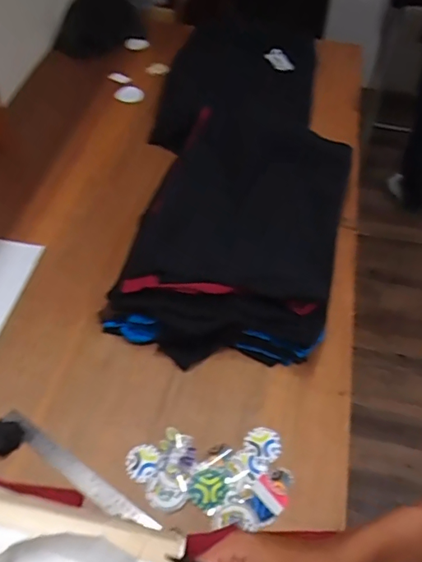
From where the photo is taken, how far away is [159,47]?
1.423 metres

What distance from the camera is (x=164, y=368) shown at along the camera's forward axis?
80.4 cm

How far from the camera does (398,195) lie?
2225 millimetres

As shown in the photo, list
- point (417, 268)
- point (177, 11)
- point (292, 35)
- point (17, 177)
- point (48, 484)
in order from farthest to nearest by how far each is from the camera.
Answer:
point (417, 268) → point (177, 11) → point (292, 35) → point (17, 177) → point (48, 484)

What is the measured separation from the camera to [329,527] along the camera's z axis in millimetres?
668

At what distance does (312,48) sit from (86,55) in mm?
729

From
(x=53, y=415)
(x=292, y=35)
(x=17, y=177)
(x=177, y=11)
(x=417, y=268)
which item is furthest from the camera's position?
(x=417, y=268)

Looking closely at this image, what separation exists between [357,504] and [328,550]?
1173 mm

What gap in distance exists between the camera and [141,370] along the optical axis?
0.801 meters

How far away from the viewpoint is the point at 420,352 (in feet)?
5.641

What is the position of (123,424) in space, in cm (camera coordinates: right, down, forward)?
(-13.8, 22.7, 76.5)

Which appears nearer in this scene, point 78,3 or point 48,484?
point 48,484

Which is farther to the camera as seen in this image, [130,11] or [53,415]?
[130,11]

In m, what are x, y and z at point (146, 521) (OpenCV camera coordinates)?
(-0.091, 0.336, 0.668)

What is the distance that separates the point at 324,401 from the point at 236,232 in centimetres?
33.2

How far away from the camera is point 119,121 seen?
1.216 meters

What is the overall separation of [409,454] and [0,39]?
1747 mm

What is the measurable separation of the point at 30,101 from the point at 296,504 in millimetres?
1002

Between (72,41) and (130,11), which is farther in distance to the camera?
(72,41)

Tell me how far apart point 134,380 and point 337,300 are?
15.54 inches

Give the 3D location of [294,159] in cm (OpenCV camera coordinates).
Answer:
(16.5, -24.0, 96.4)

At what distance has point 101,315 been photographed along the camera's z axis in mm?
852

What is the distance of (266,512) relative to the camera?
67.8 cm
